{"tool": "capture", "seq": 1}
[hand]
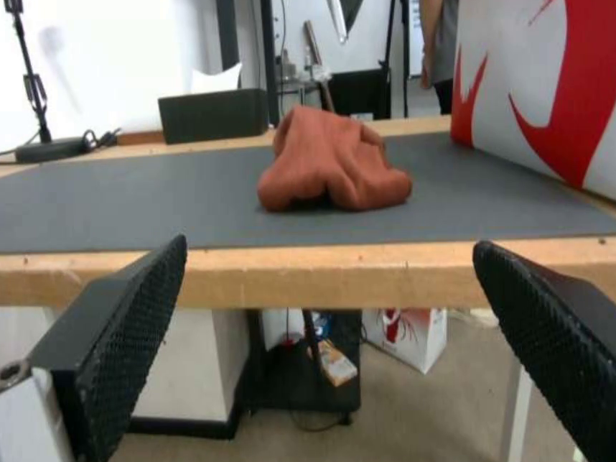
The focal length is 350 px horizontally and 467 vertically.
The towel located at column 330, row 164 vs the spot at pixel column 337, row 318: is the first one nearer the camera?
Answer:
Yes.
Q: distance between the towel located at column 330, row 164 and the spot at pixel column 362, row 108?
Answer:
270.2 cm.
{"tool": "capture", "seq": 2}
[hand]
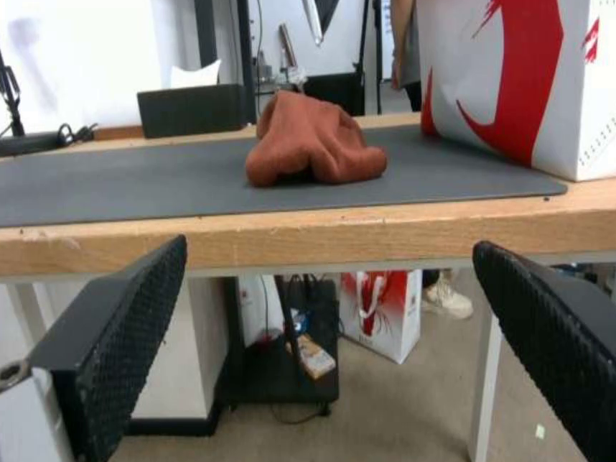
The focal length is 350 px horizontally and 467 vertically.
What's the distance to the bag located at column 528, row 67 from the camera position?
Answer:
31.1 cm.
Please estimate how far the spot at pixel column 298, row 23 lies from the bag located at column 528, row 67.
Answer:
274.6 cm.
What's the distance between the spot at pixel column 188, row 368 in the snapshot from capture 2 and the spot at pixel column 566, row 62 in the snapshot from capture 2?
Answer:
112.1 cm.
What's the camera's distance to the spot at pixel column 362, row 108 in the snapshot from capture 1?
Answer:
286.2 cm.
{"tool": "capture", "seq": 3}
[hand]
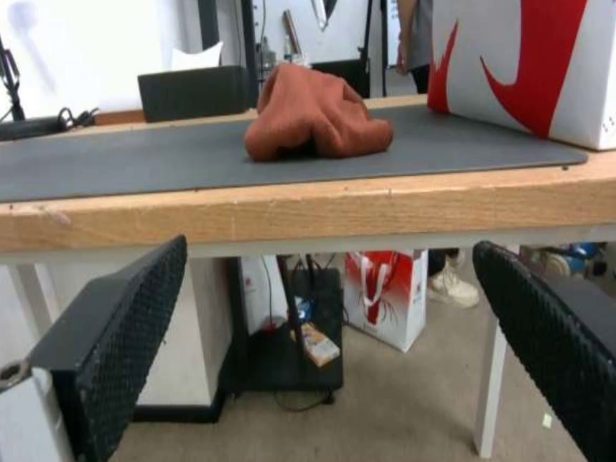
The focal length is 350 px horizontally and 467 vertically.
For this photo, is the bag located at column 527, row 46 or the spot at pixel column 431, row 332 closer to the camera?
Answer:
The bag located at column 527, row 46.
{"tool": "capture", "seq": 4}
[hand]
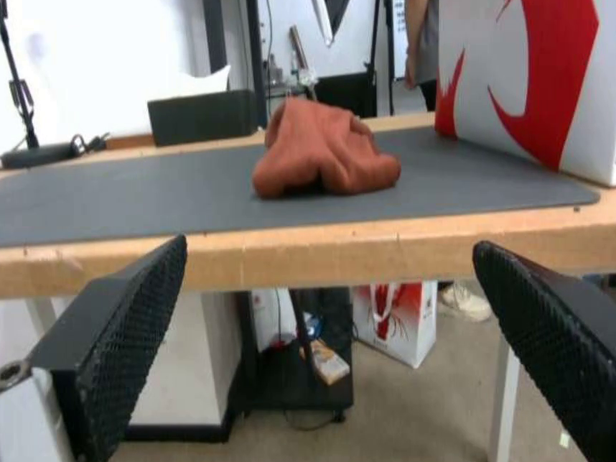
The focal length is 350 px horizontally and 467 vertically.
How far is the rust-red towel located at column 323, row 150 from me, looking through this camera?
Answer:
30.2 cm.
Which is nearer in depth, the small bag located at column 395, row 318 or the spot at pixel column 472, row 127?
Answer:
The spot at pixel column 472, row 127.
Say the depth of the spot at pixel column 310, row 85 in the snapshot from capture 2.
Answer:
287.8 cm.
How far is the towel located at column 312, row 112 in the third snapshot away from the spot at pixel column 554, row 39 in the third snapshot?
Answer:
20.0 cm.
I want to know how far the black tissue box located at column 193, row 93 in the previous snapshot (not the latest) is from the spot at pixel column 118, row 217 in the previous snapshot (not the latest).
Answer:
62.0 cm.
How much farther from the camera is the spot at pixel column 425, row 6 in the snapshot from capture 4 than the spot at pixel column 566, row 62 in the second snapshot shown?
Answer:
91.8 cm.
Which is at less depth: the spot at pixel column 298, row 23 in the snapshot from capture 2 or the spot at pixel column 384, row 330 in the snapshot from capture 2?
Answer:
The spot at pixel column 384, row 330 in the snapshot from capture 2.
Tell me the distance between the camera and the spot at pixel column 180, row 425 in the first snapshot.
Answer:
118.4 cm.
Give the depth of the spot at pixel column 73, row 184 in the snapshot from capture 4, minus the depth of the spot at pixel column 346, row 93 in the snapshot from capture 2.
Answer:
-235.4 cm.
